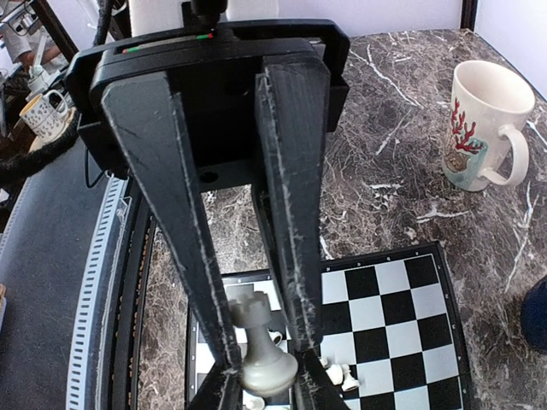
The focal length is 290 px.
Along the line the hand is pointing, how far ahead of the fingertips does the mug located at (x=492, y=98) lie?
Approx. 22.7 centimetres.
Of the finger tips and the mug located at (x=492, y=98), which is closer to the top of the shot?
The mug located at (x=492, y=98) is closer to the top edge than the finger tips.
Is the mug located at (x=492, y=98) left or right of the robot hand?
My answer: right.
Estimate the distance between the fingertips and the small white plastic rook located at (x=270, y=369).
That's about 2.0 centimetres.
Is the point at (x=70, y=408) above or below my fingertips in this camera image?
In the camera image, the point at (x=70, y=408) is below the fingertips.
